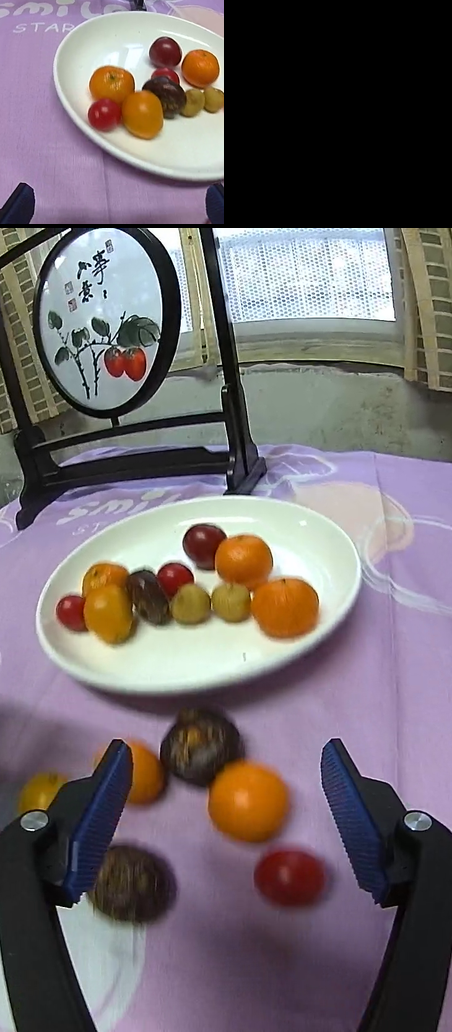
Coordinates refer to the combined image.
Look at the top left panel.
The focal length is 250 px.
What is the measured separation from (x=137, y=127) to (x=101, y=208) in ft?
0.238

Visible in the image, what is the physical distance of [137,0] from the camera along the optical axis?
0.365 m

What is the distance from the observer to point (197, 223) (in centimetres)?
18.1

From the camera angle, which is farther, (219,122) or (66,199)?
(219,122)

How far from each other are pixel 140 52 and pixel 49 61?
0.113m

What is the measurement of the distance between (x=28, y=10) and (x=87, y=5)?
0.094 m

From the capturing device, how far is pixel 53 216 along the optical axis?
0.570 ft

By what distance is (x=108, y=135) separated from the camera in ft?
0.710

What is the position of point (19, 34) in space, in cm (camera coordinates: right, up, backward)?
(-12.4, 10.6, -30.8)

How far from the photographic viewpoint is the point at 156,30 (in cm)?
33.2

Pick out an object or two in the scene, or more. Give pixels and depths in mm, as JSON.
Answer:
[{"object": "white oval plate", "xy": [187, 150], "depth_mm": 221}]

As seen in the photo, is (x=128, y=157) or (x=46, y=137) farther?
(x=46, y=137)

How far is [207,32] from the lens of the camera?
32.6 centimetres

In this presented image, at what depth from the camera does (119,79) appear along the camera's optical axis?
22.5cm

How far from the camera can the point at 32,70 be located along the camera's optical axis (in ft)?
0.880

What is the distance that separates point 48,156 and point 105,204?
2.51 inches

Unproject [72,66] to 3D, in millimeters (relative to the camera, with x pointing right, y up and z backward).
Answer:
(-42, 49, -261)
